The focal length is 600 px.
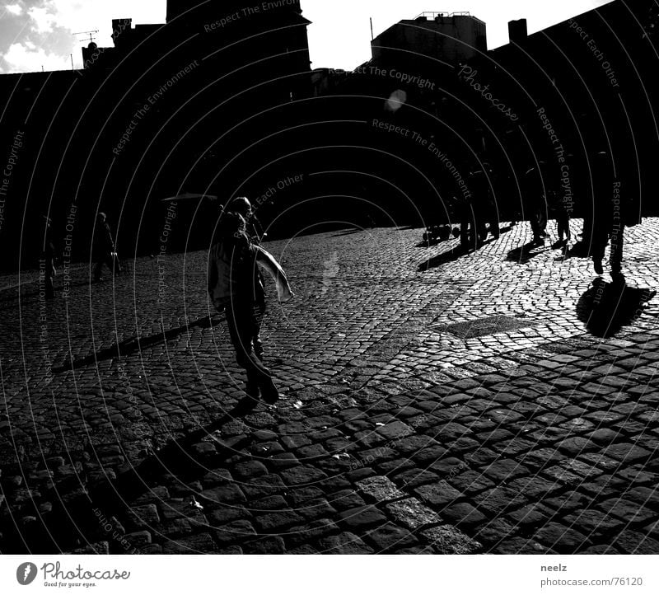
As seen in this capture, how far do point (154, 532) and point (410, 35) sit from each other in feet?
176

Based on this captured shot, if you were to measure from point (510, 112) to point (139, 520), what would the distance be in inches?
1532

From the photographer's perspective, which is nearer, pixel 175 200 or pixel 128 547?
pixel 128 547

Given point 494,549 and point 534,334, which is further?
point 534,334

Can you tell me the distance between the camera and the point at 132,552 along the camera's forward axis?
3.32 m

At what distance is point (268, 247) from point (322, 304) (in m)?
14.5

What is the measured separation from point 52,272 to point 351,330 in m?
11.2

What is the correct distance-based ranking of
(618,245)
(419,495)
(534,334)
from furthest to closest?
(618,245) > (534,334) > (419,495)

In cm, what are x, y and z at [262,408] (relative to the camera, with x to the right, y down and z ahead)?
(-61, 101, 546)

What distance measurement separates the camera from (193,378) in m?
6.64

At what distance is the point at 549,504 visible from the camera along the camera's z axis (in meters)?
3.40

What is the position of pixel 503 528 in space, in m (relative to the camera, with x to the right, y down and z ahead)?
(0.93, 1.24, 3.22)

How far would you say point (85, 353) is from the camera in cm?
848

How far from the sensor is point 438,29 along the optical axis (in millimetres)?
50688

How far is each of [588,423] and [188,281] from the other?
12755 millimetres

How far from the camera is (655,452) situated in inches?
153

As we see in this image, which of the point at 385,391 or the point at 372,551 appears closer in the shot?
the point at 372,551

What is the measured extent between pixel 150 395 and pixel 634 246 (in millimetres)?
11326

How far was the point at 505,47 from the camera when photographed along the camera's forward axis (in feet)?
128

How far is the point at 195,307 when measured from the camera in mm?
11555

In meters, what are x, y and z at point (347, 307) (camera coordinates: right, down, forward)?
(0.30, 0.17, 10.10)

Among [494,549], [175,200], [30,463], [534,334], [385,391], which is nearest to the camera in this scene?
[494,549]

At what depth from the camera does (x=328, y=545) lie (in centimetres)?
323
